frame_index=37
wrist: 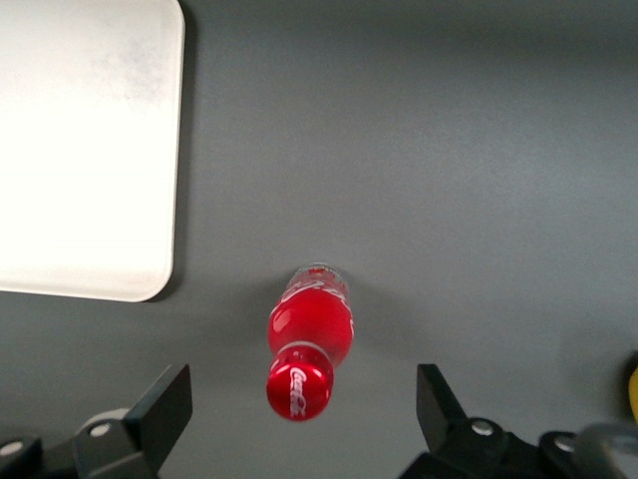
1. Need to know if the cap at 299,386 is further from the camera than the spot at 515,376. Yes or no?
no
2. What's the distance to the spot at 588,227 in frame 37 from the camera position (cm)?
33 cm
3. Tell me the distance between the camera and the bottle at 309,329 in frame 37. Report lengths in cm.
19 cm
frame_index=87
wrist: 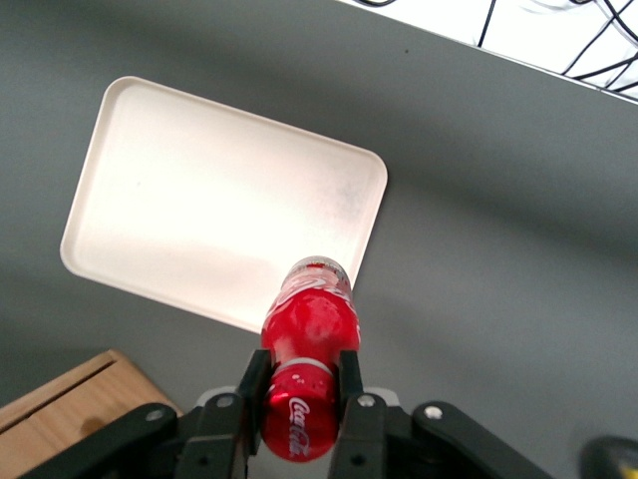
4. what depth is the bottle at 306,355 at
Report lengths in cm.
14 cm
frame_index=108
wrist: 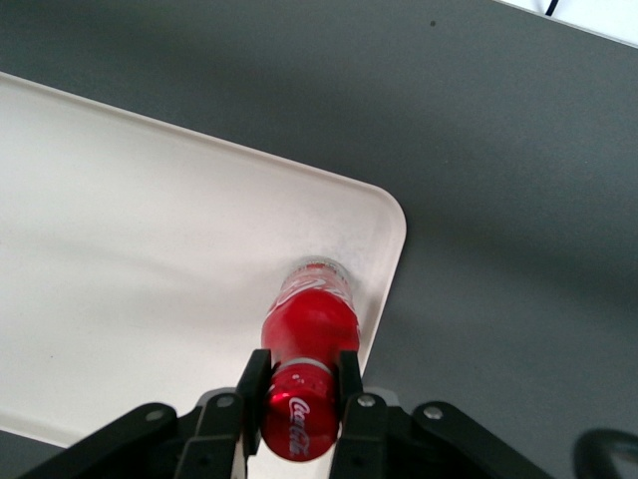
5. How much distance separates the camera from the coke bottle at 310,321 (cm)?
17 cm
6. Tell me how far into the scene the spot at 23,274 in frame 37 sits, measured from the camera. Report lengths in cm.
34 cm
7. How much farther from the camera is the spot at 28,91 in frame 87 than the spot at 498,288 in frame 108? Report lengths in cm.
19 cm
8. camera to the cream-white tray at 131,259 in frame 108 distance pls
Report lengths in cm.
31 cm
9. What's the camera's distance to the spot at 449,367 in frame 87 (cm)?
52 cm
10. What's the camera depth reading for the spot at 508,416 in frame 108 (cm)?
32 cm
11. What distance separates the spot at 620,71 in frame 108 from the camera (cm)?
31 cm
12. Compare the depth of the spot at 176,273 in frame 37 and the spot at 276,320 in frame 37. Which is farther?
the spot at 176,273 in frame 37
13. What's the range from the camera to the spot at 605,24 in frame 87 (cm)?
50 cm
